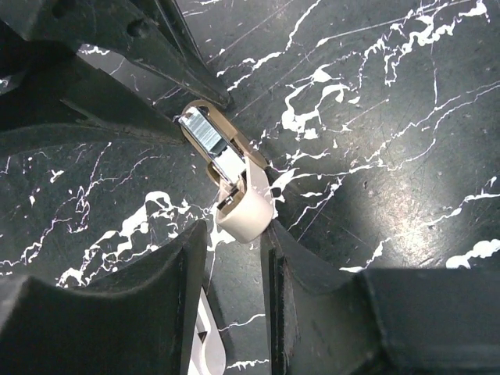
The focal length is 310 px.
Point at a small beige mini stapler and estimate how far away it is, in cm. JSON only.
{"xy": [245, 208], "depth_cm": 12.2}
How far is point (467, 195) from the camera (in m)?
0.16
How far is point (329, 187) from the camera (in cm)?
18.0
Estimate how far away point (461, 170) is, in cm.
15.9
